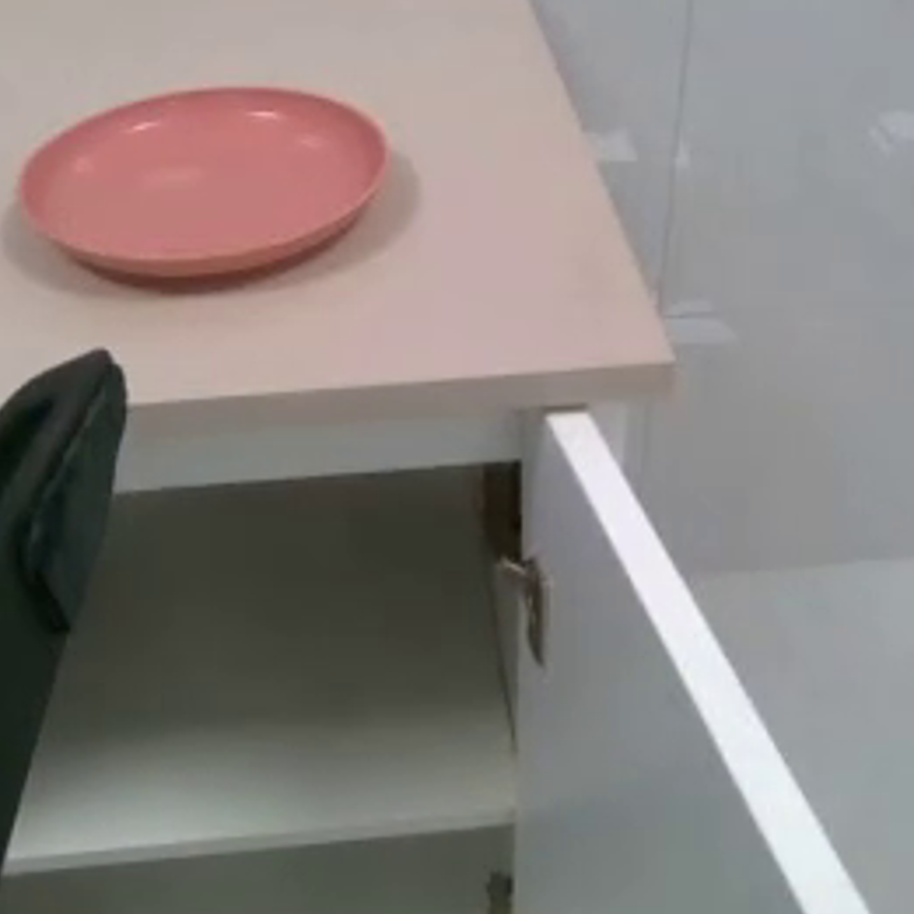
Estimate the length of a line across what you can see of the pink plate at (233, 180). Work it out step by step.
Real size ≈ 16.1 cm
Edge pixels: (22, 198), (381, 168)
Apparent size = √((381 - 22)² + (198 - 168)²) = 360 px
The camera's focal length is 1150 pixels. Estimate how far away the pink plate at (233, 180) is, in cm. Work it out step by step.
Distance = focal length · real size / apparent size = 1150 · 16.1 / 360 = 51.4 cm
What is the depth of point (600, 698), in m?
0.45
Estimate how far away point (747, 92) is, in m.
1.01
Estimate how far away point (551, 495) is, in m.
0.45
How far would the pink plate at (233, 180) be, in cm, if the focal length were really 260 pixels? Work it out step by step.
Distance = focal length · real size / apparent size = 260 · 16.1 / 360 = 11.6 cm
